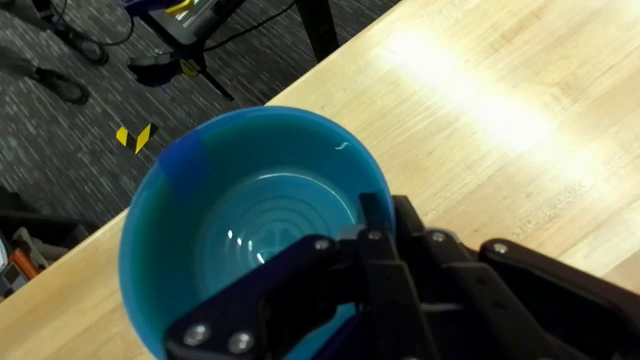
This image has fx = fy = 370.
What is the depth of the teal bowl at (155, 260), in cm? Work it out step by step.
Real size ≈ 12.4 cm
Opposite edges: (120, 278), (356, 139)
Size in pixels = √((356 - 120)² + (278 - 139)²) = 274 px
Distance = focal length · real size / size in pixels = 370 · 12.4 / 274 = 16.7 cm
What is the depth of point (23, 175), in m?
1.59
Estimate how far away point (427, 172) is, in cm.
32.3
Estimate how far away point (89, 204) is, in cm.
149.1
